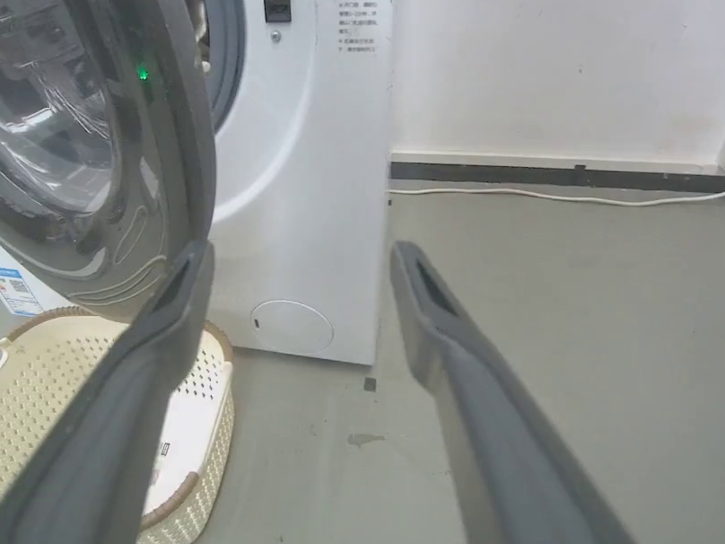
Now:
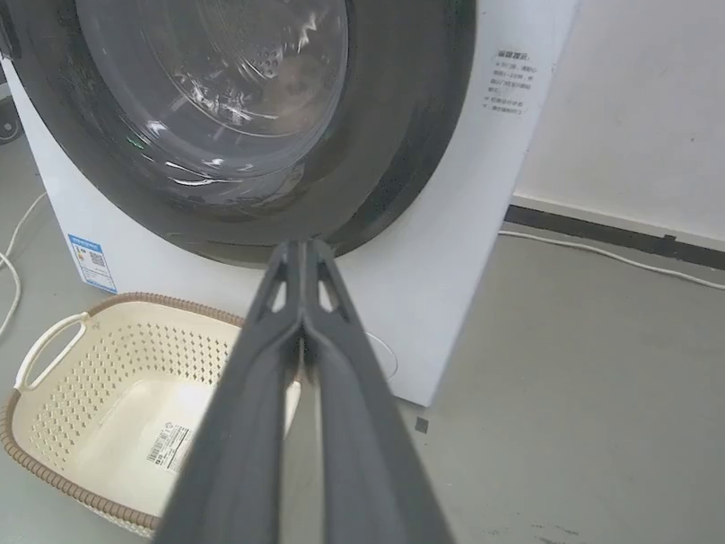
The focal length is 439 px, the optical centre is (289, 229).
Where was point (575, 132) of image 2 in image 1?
[474, 82]
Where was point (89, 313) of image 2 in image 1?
[9, 338]
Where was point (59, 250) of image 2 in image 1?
out of view
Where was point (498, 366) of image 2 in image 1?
hidden
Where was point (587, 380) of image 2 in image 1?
[521, 311]
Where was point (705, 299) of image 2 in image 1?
[620, 217]
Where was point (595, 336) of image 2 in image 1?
[524, 269]
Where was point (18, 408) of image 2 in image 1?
out of view
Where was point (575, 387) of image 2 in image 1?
[511, 320]
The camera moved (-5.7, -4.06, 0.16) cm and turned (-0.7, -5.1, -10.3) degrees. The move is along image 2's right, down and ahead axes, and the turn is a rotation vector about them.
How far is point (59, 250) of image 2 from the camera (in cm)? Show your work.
In image 1: out of view, so can't triangulate
Depth by eye ≈ 90.2 cm
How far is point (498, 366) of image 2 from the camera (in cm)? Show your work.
In image 1: hidden, so can't triangulate
Depth by eye ≈ 68.7 cm
